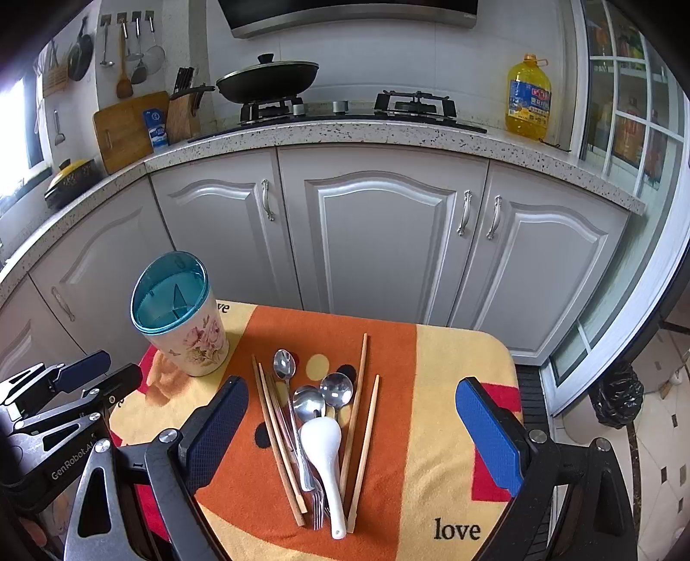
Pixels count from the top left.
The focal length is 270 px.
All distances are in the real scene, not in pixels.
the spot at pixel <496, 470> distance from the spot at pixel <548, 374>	1050 mm
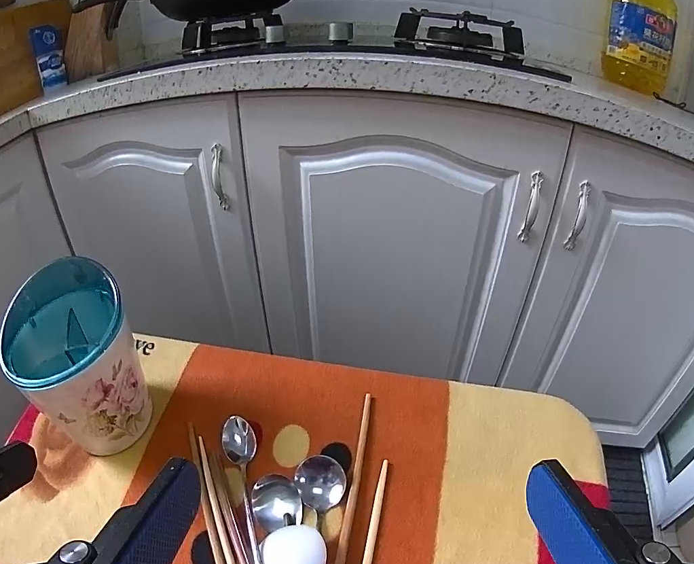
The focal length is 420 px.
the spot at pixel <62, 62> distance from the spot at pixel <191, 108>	665 mm
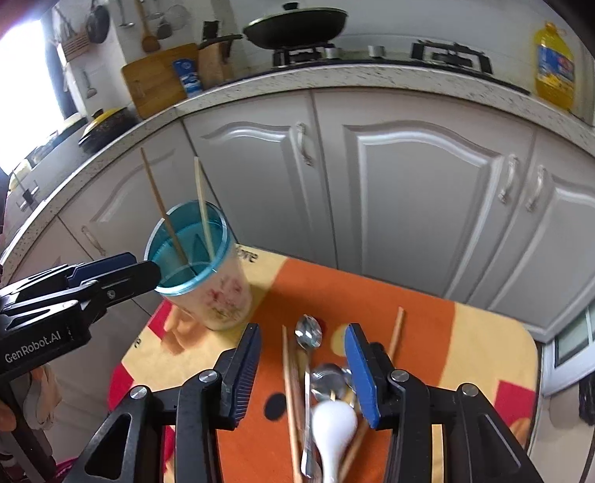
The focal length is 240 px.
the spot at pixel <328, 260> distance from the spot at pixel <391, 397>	742 mm
